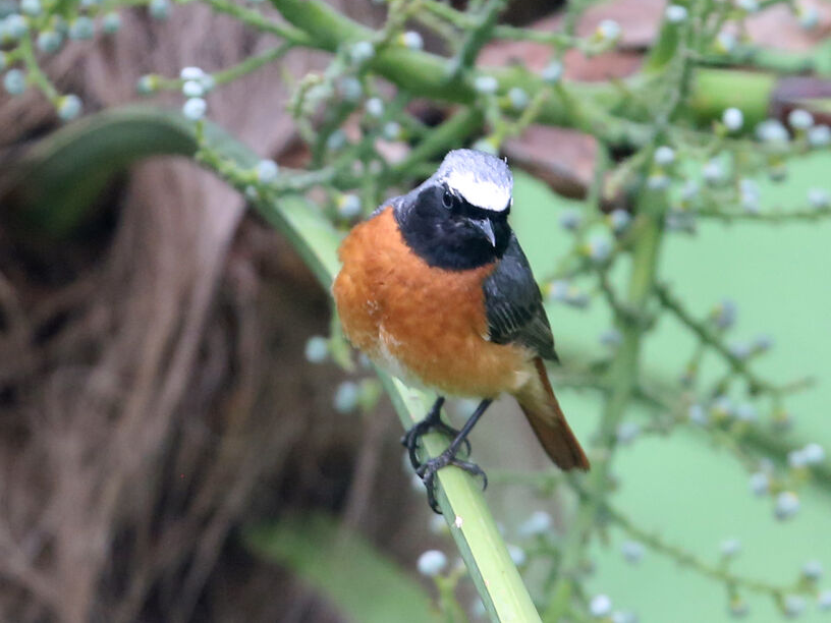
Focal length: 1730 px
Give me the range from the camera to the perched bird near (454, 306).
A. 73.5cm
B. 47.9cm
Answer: B. 47.9cm
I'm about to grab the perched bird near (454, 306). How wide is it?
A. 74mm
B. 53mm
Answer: B. 53mm
